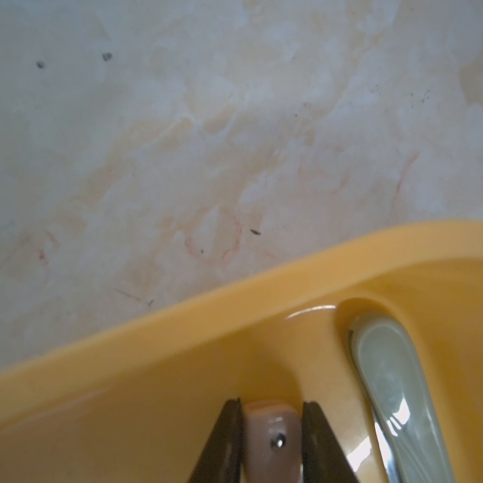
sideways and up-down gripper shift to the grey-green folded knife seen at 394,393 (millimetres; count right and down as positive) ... 42, -13
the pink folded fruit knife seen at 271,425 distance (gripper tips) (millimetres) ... 18
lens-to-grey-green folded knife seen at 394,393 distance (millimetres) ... 84
